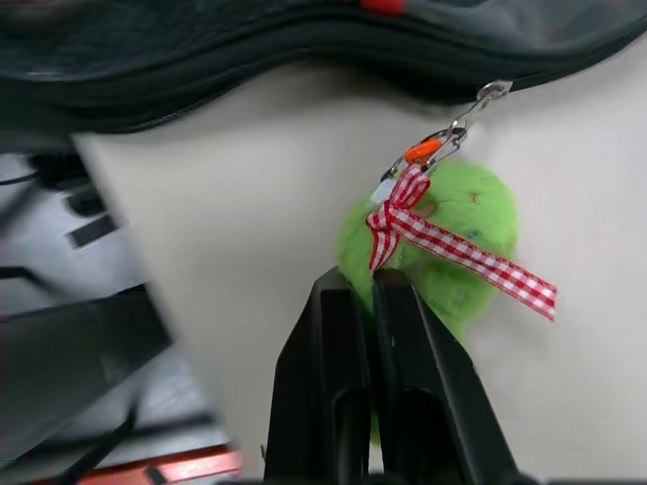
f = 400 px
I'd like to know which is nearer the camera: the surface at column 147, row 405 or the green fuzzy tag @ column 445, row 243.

The green fuzzy tag @ column 445, row 243

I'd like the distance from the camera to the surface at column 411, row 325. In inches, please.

2.8 in

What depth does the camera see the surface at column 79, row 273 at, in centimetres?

86.7 cm

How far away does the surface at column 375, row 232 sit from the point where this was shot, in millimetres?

88 mm

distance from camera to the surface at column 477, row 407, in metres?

0.061 m

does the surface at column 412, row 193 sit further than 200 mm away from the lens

No

